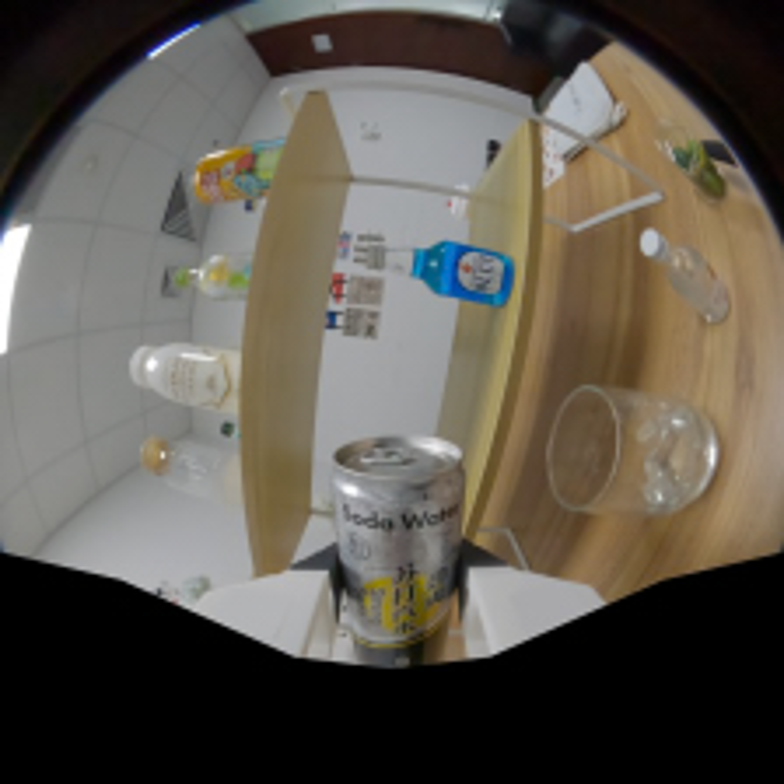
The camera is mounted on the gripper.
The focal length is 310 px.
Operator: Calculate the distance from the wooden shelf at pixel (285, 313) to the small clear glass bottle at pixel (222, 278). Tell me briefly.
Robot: approx 5.8 centimetres
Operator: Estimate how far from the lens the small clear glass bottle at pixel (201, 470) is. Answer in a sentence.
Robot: It's 22.8 centimetres away.
